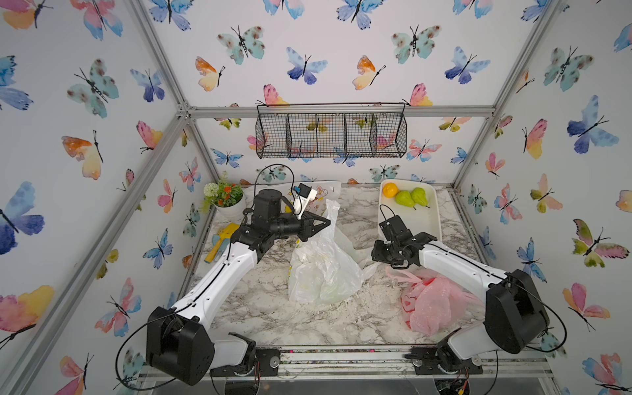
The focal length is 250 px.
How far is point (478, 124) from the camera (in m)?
1.016
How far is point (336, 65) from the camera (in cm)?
85.1
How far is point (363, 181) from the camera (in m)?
1.257
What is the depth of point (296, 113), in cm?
93.7
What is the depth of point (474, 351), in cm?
58.0
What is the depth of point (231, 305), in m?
0.870
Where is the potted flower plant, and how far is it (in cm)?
(226, 197), 98.5 cm
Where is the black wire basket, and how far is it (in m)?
(360, 130), 0.999 m
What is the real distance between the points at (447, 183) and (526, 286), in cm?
90.8
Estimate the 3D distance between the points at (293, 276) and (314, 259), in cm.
9.4
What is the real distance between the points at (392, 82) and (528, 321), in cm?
81.1
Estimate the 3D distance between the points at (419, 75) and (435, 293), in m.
0.737
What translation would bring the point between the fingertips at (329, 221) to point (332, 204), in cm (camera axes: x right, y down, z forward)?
0.9, -5.1, 3.7
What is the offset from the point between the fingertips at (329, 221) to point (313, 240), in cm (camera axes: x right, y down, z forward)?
-5.0, 5.9, 2.7
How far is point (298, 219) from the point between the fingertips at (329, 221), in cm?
10.8
